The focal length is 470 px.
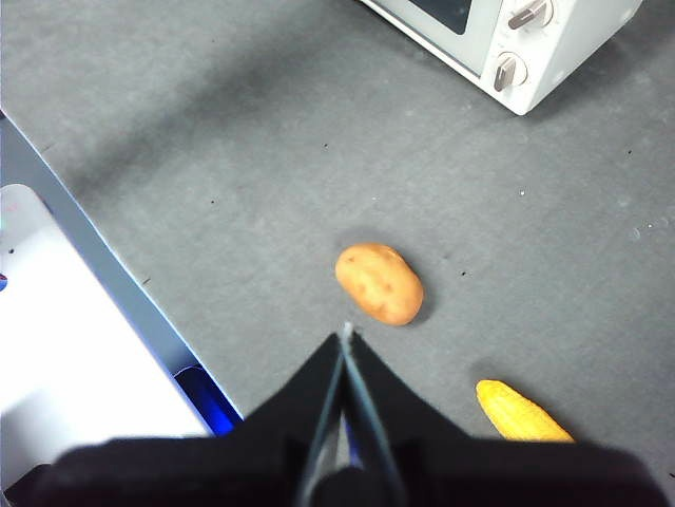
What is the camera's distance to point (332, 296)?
1.586ft

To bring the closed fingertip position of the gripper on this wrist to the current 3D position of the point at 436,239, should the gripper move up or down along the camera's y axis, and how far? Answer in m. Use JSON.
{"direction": "up", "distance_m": 0.039}

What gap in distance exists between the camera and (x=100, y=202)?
20.98 inches

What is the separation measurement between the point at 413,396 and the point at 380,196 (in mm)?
439

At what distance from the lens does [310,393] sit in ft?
0.30

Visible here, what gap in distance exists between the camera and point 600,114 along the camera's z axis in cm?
55.0

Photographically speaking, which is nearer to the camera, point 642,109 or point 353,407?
point 353,407

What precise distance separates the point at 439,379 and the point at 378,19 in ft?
1.49

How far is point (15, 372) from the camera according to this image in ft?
1.51

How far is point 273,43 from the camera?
60.9 centimetres

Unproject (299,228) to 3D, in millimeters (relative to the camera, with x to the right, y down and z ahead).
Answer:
(-51, -25, 513)

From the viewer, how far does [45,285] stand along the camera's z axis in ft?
1.62

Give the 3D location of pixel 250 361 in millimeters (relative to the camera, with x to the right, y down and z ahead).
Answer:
(-93, 107, 462)

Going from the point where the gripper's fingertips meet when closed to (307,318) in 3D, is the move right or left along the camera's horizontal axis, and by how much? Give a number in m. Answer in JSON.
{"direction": "left", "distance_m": 0.039}

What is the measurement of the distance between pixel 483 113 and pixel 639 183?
0.604 ft

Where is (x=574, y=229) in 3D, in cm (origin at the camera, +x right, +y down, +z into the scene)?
(23.9, -2.3, 50.0)

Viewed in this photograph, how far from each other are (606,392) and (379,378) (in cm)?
42.5

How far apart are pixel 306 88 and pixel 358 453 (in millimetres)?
538

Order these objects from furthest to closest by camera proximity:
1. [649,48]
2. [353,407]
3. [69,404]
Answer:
1. [649,48]
2. [69,404]
3. [353,407]

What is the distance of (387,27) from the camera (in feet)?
2.01

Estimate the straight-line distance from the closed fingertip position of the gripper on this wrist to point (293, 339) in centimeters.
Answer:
34.4

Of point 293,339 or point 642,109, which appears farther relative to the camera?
point 642,109

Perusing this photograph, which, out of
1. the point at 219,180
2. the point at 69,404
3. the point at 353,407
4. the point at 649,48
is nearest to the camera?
the point at 353,407

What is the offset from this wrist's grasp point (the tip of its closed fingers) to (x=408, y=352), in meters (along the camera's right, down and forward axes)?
(0.061, 0.071, 0.327)

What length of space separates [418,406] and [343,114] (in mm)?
513

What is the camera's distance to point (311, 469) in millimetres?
80

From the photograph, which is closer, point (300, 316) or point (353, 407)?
point (353, 407)
